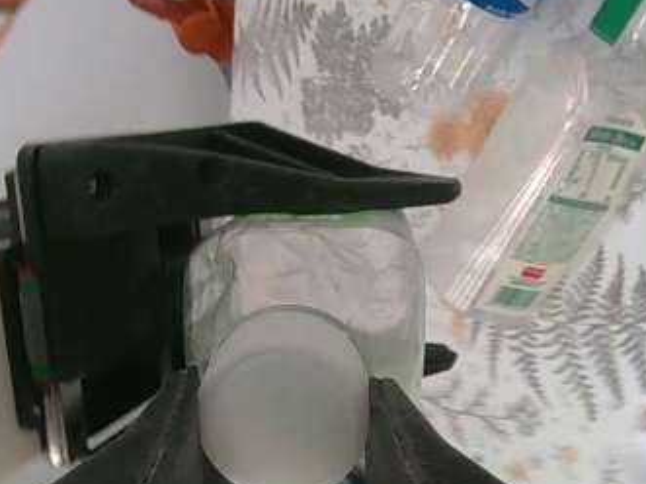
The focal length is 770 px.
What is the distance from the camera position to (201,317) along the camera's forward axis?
0.187 metres

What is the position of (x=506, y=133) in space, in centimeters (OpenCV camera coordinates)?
(9.4, -5.5, 40.0)

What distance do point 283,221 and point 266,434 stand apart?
77 mm

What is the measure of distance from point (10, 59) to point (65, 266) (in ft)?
1.956

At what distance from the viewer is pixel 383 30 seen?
54.9cm

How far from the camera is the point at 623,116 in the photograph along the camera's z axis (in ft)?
1.148

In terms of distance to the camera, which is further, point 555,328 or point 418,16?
point 418,16

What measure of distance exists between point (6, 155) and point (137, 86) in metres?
0.146

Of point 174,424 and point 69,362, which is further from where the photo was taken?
point 69,362

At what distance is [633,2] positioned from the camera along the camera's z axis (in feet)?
1.076

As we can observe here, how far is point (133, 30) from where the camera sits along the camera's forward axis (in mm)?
770

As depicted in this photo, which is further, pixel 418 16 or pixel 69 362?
pixel 418 16

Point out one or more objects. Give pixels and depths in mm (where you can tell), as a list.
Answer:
- white bottle cap (282, 406): 135 mm
- slim clear bottle (570, 176)

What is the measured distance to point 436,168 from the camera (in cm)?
50.4

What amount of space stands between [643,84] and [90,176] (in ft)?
0.939

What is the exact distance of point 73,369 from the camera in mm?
195

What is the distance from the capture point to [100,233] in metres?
0.185

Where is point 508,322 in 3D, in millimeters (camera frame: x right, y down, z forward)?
(108, 48, 451)
